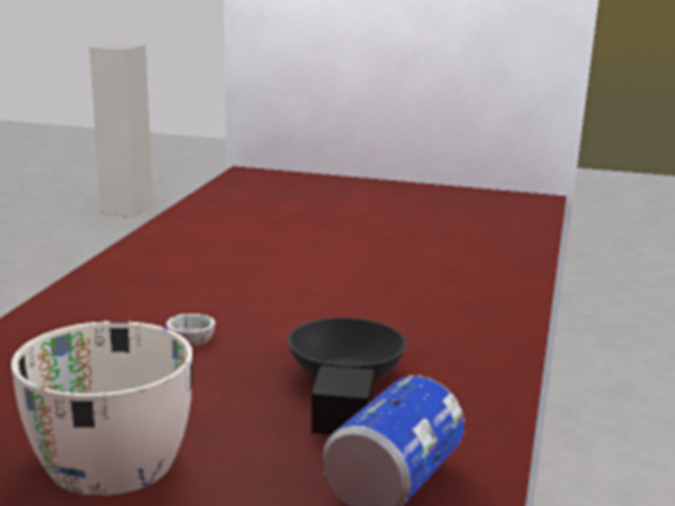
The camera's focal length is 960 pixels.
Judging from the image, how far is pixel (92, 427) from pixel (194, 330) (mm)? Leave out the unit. 342
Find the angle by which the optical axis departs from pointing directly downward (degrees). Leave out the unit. 71
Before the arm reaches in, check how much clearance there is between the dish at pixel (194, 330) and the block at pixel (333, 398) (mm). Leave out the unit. 174
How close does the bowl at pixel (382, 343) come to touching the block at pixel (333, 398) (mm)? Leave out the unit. 7
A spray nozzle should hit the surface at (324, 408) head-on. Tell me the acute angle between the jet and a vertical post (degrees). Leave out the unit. 90
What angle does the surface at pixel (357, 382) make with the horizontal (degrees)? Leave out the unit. 0
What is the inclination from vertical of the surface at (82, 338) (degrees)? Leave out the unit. 1
